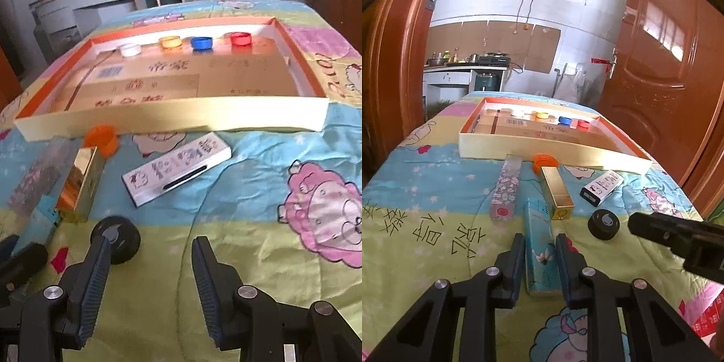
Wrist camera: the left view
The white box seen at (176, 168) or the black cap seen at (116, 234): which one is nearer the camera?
The black cap is nearer.
